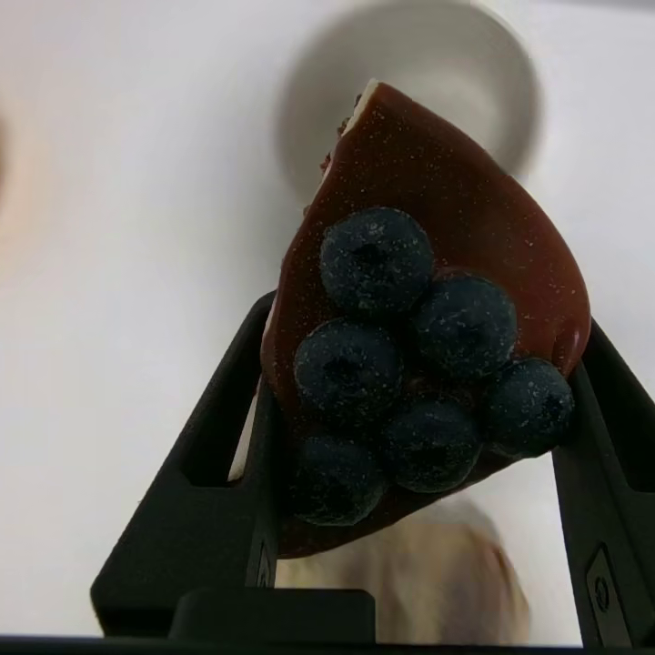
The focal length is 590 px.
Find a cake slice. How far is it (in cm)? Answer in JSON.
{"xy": [416, 189], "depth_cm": 10.8}
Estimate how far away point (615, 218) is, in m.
0.297
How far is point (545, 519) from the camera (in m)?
0.276
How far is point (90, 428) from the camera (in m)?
0.330
